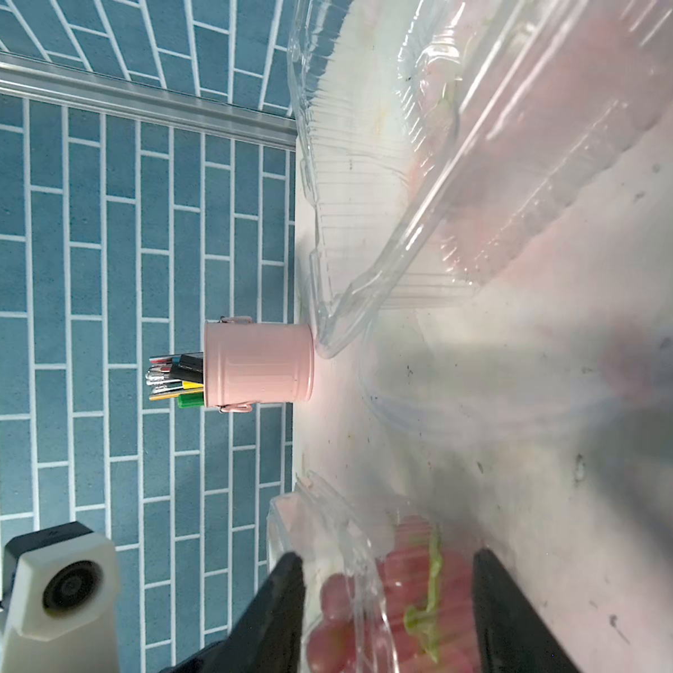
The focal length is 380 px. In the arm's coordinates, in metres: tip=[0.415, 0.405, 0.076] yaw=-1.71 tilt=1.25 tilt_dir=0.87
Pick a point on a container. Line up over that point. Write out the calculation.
Container: at (258, 356)
Where the gripper would land: (561, 528)
Offset right in the image ~ -0.340 m
Offset up in the image ~ 0.059 m
Image right, in the arm's axes = (cos(yaw), sin(yaw)) = (cos(-1.71), sin(-1.71)) = (-0.139, -0.990)
Image up, in the arm's axes = (-sin(yaw), cos(yaw)) = (0.990, -0.139)
Move = offset right * image right + offset up * image up = -0.340 * (-0.139, -0.990) + 0.059 * (0.990, -0.139) = (0.106, 0.328) m
Target = tip + move = (0.415, 0.405) + (0.106, 0.328) = (0.521, 0.733) m
Distance to move = sqrt(0.106**2 + 0.328**2) = 0.345 m
Lined up before moving (within 0.02 m)? 0.345 >= 0.02, so no
